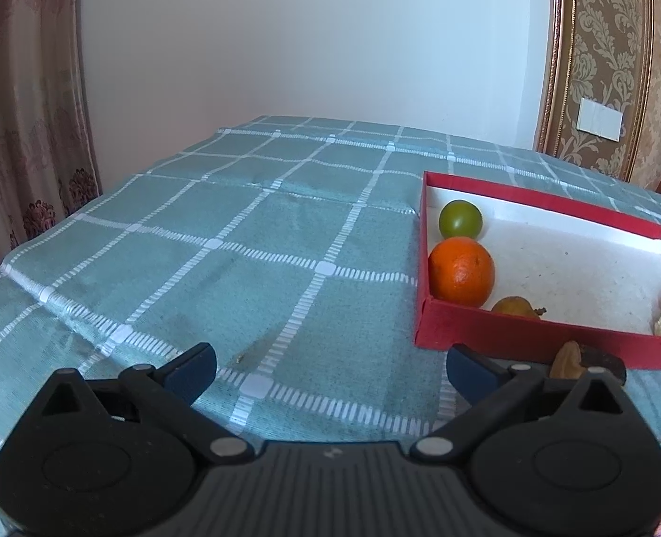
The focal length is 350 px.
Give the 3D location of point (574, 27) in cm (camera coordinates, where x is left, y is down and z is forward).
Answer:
(-59.0, -58.0, 54.1)

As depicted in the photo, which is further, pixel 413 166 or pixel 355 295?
pixel 413 166

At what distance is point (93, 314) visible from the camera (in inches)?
7.21

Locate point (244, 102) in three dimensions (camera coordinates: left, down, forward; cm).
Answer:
(21.0, -40.3, 77.2)

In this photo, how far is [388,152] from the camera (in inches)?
18.51

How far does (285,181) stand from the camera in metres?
0.357

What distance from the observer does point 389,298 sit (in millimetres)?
213

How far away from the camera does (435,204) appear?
1.024ft

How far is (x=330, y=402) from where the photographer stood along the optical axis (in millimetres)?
150

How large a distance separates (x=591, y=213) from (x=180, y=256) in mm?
377

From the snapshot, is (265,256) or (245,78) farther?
(245,78)

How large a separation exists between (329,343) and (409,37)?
785mm

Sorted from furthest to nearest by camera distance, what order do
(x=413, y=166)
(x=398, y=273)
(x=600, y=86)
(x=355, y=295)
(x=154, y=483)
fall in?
(x=600, y=86), (x=413, y=166), (x=398, y=273), (x=355, y=295), (x=154, y=483)

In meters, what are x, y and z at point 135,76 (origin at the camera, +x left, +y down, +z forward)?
(0.506, -0.494, 0.710)

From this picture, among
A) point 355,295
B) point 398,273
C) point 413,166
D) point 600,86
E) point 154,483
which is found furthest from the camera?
point 600,86

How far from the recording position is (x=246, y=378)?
0.159 m

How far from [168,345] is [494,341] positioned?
0.170 meters

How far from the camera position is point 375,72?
28.88 inches

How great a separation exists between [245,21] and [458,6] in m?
0.508

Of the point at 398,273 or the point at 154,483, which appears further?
the point at 398,273

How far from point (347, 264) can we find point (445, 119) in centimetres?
71.5

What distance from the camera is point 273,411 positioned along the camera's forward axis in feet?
0.475

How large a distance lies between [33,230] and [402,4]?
3.512 feet
